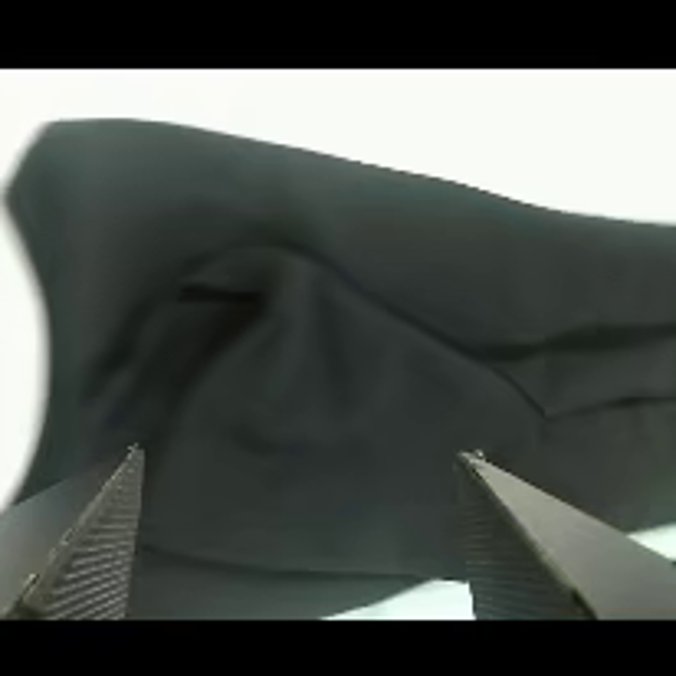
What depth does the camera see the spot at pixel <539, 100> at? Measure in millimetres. Around 398 millimetres.
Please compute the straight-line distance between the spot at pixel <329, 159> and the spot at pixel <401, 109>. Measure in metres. It's about 0.047 metres.
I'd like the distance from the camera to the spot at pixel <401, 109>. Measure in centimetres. It's 35.6 centimetres away.
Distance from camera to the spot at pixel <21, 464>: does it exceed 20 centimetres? yes
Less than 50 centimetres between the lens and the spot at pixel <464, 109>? yes
